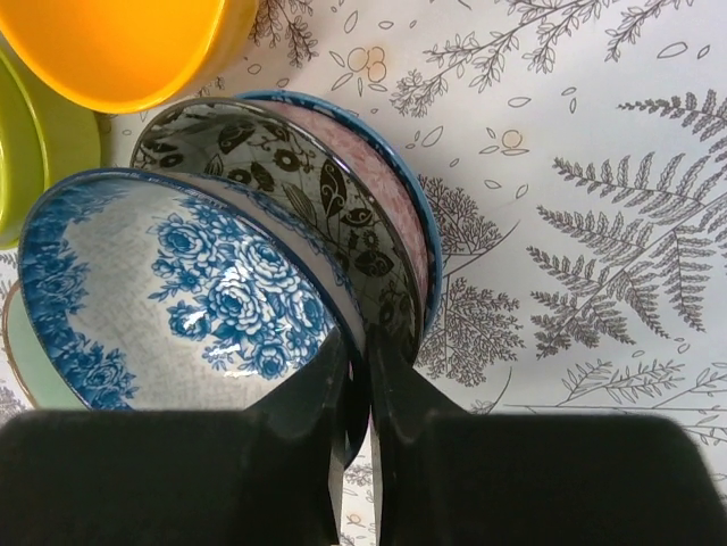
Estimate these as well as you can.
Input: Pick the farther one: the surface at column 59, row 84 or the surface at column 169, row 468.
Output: surface at column 59, row 84
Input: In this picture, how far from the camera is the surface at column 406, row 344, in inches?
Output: 4.7
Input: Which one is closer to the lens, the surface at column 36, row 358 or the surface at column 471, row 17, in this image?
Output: surface at column 471, row 17
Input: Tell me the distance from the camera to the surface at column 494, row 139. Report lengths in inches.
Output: 7.1
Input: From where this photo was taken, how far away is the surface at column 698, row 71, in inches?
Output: 6.0
